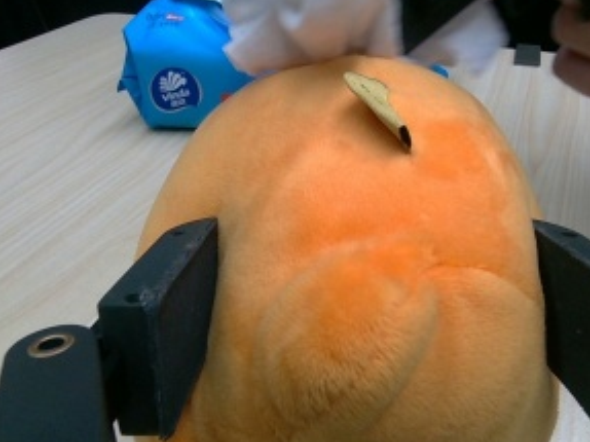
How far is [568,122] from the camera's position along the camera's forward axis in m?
0.286

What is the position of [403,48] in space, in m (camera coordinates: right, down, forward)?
(0.028, -0.045, 0.113)

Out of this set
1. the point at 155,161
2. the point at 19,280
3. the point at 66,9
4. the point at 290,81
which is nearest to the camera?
the point at 290,81

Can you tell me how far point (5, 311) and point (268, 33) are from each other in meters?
0.175

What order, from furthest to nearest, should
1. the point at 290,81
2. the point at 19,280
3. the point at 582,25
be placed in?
the point at 19,280 > the point at 582,25 > the point at 290,81

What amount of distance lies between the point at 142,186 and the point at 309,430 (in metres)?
0.228

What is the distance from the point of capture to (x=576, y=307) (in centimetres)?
7.0

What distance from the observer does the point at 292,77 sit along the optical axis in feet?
0.329

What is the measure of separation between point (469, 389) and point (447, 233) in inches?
0.97

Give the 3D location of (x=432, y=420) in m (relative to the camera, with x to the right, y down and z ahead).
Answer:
(0.020, 0.029, 0.063)

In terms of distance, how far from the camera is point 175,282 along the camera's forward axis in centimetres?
7.1

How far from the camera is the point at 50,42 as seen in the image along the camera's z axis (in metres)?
0.504

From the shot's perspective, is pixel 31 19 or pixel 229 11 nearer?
pixel 229 11

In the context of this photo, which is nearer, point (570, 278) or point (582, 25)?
point (570, 278)

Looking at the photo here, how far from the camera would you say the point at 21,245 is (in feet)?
0.776

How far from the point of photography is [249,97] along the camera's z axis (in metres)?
0.102

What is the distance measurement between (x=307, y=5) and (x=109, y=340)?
8.0 centimetres

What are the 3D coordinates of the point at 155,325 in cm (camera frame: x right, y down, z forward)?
(-2.0, 1.5, 6.6)

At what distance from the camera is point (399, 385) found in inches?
2.51

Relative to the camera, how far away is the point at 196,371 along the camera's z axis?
79mm

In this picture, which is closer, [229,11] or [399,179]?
[399,179]

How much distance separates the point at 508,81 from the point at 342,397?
0.352 metres

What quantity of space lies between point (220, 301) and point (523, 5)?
14.5cm
